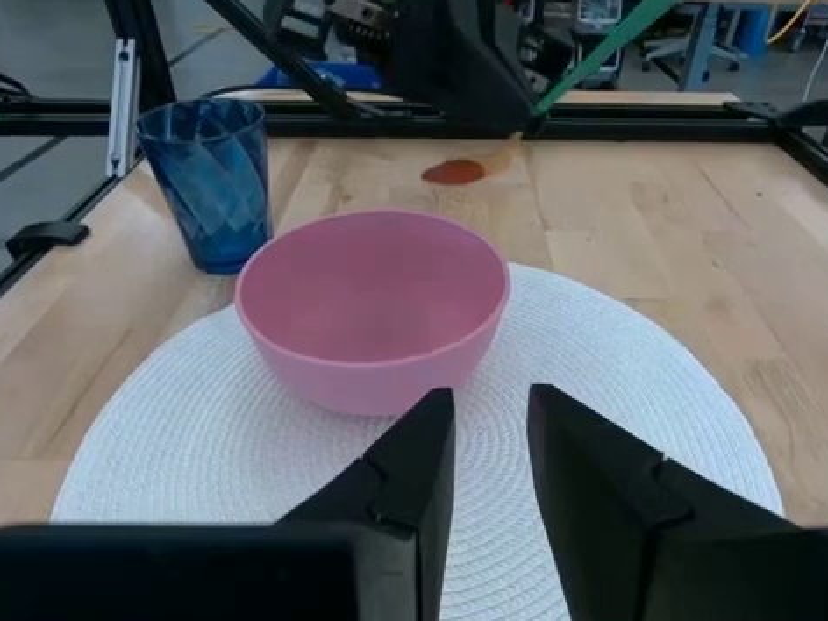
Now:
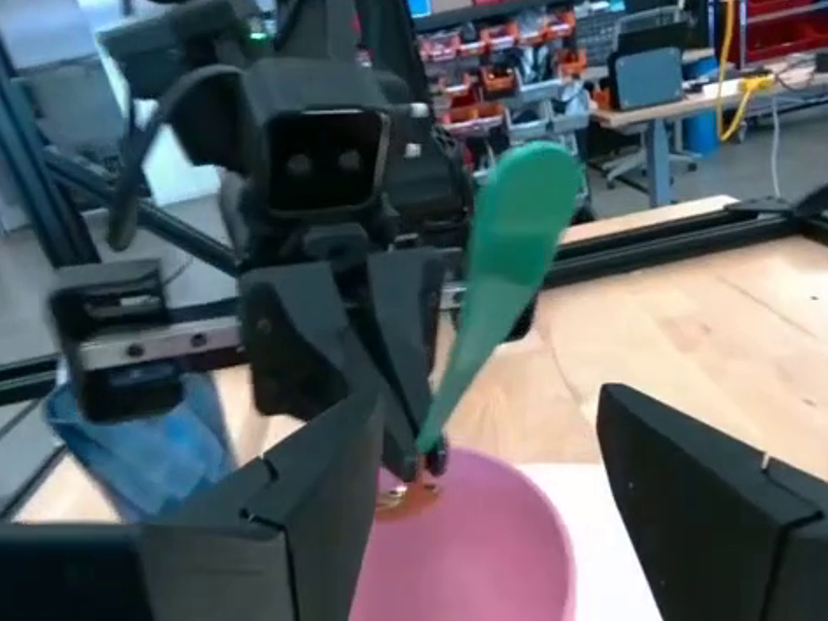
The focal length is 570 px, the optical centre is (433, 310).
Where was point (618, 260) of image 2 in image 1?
[615, 128]
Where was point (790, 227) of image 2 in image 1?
[770, 134]
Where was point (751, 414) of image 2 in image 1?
[670, 262]
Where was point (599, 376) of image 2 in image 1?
[565, 216]
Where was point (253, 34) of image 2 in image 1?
out of view
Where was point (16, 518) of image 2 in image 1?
[81, 222]
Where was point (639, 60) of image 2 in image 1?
out of view
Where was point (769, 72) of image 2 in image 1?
out of view
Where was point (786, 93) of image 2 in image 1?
out of view
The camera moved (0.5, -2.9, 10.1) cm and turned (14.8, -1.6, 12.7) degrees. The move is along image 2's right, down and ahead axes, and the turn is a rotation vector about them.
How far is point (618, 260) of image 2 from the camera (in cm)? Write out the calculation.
In image 1: (615, 128)
Lens distortion: small
With the camera's turn undone = (615, 128) rotated by (-14.8, 1.6, -12.7) degrees = (595, 244)
Parallax in x = 595 − 618 = -23 px
Pixels from centre = 595 − 433 = 162 px
Depth = (focal length × move right − pixels from centre × move ahead) / parallax = (570 × 0.5 − 162 × 10.1) / (-23) = (285 − 1636.2) / (-23) = -1351.2 / (-23) = 58.7 cm
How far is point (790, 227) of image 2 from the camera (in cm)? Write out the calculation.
In image 1: (770, 134)
Lens distortion: small
With the camera's turn undone = (770, 134) rotated by (-14.8, 1.6, -12.7) degrees = (742, 217)
Parallax in x = 742 − 790 = -48 px
Pixels from centre = 742 − 433 = 309 px
Depth = (focal length × move right − pixels from centre × move ahead) / parallax = (570 × 0.5 − 309 × 10.1) / (-48) = (285 − 3120.9) / (-48) = -2835.9 / (-48) = 59.1 cm
